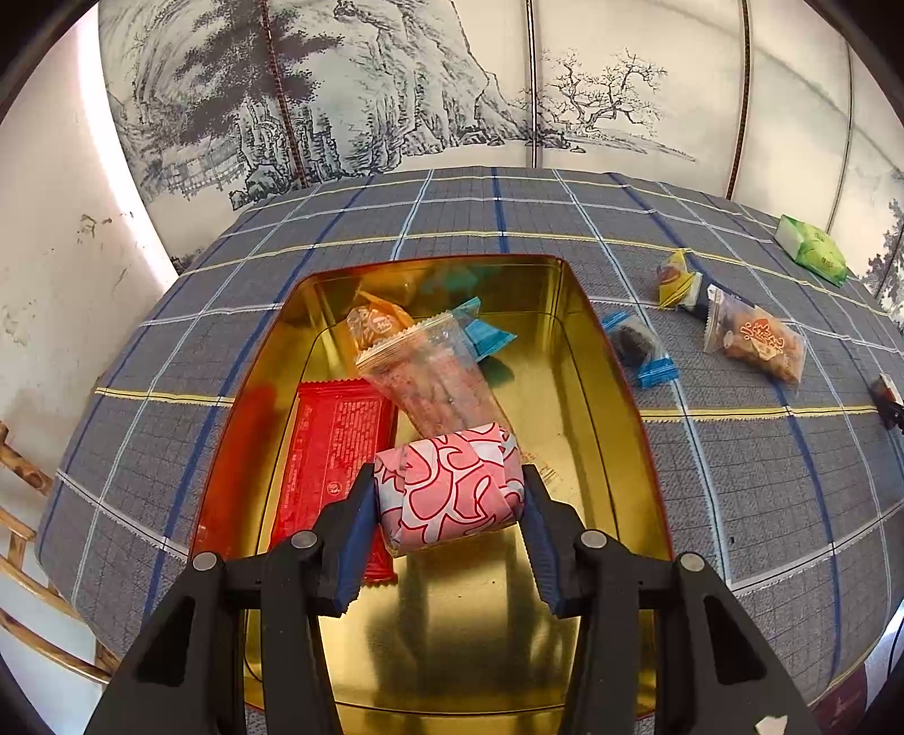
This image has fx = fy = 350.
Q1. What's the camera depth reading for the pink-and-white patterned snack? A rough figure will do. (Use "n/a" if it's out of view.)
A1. 10 cm

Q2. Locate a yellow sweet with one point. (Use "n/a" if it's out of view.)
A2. (x=673, y=280)

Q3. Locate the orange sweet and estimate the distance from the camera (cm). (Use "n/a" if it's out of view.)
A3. (x=376, y=325), 19 cm

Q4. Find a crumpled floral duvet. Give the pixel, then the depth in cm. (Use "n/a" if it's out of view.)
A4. n/a

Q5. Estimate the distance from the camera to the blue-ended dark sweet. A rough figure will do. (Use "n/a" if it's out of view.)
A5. 19 cm

